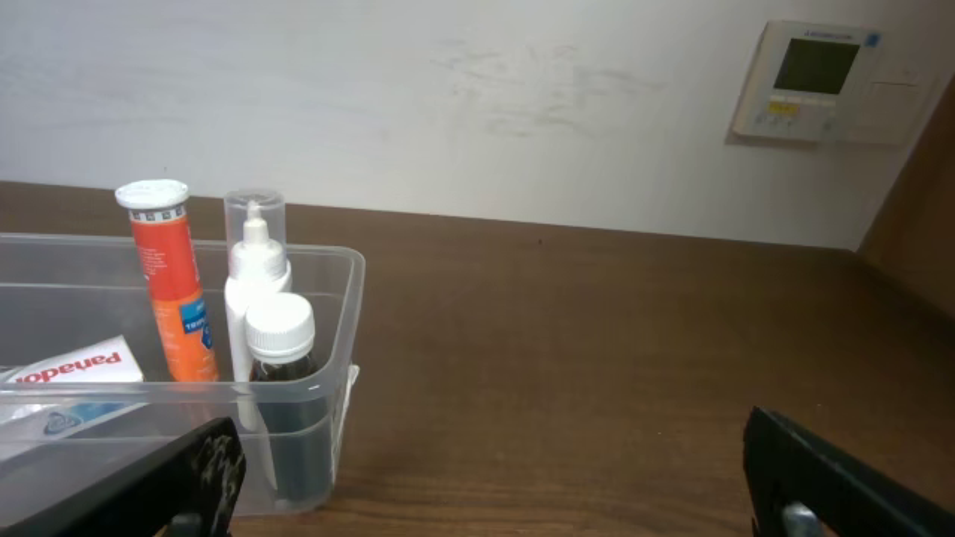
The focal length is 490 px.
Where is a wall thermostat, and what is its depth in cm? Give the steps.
Pixel: (816, 58)
Endpoints: (748, 76), (864, 87)
Span in the image = sqrt((864 - 748)^2 + (87 - 76)^2) = 117 px
Actual span ≈ 13.7 cm
Depth = focal length * actual span / span in the image = 490 * 13.7 / 117 = 57.4 cm
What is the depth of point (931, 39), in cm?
52.1
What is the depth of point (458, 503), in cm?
26.6
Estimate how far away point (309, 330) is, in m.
0.222
